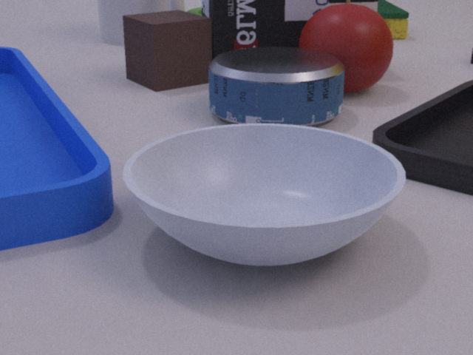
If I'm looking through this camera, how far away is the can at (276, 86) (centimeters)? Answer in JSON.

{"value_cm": 39.4}

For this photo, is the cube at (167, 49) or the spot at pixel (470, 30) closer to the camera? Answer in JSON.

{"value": "cube at (167, 49)"}

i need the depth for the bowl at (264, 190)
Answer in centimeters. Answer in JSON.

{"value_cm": 31.2}

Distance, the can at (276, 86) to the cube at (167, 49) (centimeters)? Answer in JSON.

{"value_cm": 12.3}

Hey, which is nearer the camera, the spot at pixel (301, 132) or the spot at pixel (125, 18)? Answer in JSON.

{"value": "spot at pixel (301, 132)"}

